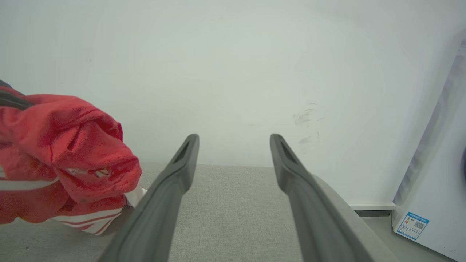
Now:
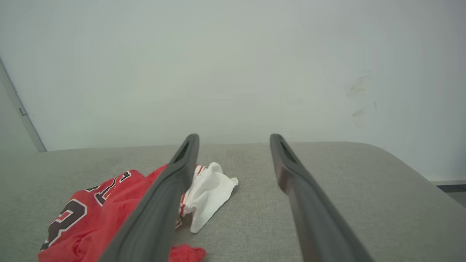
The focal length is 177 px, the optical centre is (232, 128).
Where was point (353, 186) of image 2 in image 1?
[288, 219]
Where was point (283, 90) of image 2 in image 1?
[237, 112]
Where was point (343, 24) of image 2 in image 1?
[296, 60]
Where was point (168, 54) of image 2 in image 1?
[119, 58]
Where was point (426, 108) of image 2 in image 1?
[359, 142]
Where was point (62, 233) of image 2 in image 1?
out of view
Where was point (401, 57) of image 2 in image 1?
[341, 96]
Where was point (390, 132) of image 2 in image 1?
[329, 160]
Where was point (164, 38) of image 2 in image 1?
[116, 40]
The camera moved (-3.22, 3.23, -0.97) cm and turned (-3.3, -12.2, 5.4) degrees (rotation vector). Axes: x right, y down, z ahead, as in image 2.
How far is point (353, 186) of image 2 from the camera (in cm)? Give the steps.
Same point in image 1: (288, 219)
Lens distortion: small
With the camera's turn undone = (288, 219) rotated by (3.3, 12.2, -5.4) degrees = (340, 207)
Shift in y = 207 - 186 = 21 px
Pixels from centre = 207 - 128 = 79 px
Depth = (focal length * move down - pixels from centre * move ahead) / shift = (177 * 3.23 - 79 * (-0.97)) / 21 = (571.71 - (-76.63)) / 21 = 648.34 / 21 = 30.9 cm
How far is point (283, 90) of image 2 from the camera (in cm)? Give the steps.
Same point in image 1: (237, 112)
Lens distortion: small
With the camera's turn undone = (237, 112) rotated by (3.3, 12.2, -5.4) degrees = (274, 99)
Shift in x = 274 - 283 = -9 px, too small to triangulate
Estimated depth ~ 62.3 cm
